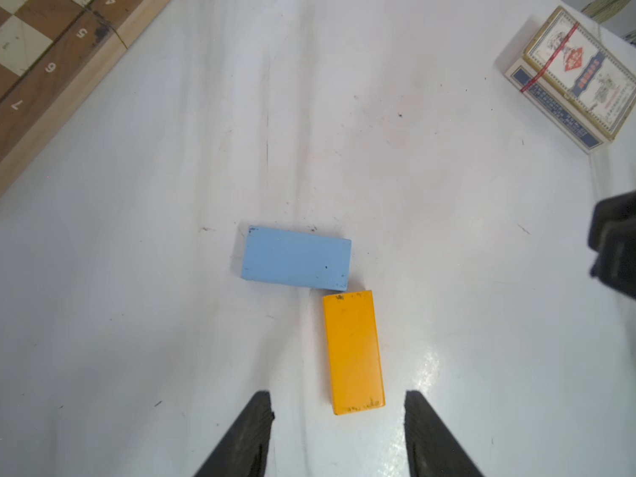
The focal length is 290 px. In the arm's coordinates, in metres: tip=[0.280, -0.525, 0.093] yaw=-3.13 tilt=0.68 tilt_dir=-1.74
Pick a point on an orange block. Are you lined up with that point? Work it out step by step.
Orange block: pixel (352, 352)
Going straight down, the gripper lands at: (320, 365)
Offset right in the picture ≈ 0.016 m
Offset up in the picture ≈ 0.009 m
Picture right, in the arm's axes = (cos(yaw), sin(yaw)) = (cos(-3.13), sin(-3.13)) = (-1.000, -0.012)
Picture up, in the arm's axes = (-sin(yaw), cos(yaw)) = (0.012, -1.000)
Move = offset right · picture right + offset up · picture up = 0.016 · (-1.000, -0.012) + 0.009 · (0.012, -1.000) = (-0.016, -0.009) m
New position = tip + move = (0.280, -0.525) + (-0.016, -0.009) = (0.264, -0.534) m
Length of the move = √((-0.016)² + (-0.009)²) = 0.018 m
Lined up (within 0.02 m)? 0.018 < 0.02, so yes
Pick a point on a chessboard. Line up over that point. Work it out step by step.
Chessboard: pixel (1, 88)
Going straight down, the gripper lands at: (320, 365)
Offset right in the picture ≈ -0.173 m
Offset up in the picture ≈ 0.140 m
Picture right, in the arm's axes = (cos(yaw), sin(yaw)) = (cos(-3.13), sin(-3.13)) = (-1.000, -0.012)
Picture up, in the arm's axes = (-sin(yaw), cos(yaw)) = (0.012, -1.000)
Move = offset right · picture right + offset up · picture up = -0.173 · (-1.000, -0.012) + 0.140 · (0.012, -1.000) = (0.175, -0.138) m
New position = tip + move = (0.280, -0.525) + (0.175, -0.138) = (0.455, -0.663) m
Length of the move = √(0.175² + (-0.138)²) = 0.223 m
Lined up already (within 0.02 m)? 0.223 ≥ 0.02, so no
